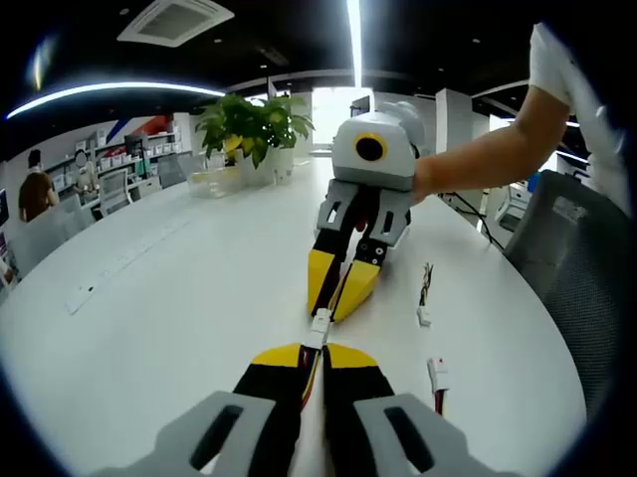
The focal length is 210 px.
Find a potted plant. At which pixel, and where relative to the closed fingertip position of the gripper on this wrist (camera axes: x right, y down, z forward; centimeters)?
(250,123), offset (-18.3, -40.3, 37.8)

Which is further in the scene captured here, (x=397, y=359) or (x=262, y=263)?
(x=262, y=263)

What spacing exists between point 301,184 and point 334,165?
453mm

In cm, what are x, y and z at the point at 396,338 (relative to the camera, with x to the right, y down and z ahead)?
(6.0, 6.7, 13.7)

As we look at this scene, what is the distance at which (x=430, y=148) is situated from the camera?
14.667 ft

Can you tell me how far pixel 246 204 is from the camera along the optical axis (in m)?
0.450

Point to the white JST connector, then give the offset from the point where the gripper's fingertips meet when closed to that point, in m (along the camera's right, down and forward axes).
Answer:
[319,323], offset (0.006, 0.002, 0.014)

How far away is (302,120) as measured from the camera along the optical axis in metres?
0.584

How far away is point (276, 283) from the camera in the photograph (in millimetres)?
200

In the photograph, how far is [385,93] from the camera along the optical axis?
4250 mm

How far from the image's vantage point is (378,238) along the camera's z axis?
0.537 feet

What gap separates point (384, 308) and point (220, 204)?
17.61 inches

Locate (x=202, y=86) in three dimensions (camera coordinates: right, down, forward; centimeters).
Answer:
(-281.8, -400.3, 350.1)

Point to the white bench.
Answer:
[179,308]

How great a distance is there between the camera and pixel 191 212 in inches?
17.01

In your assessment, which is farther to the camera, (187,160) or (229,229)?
(187,160)

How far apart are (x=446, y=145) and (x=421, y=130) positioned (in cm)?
494.9

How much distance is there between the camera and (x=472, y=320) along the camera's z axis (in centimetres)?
13.9

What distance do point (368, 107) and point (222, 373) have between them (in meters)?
2.984

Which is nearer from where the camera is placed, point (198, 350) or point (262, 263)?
point (198, 350)
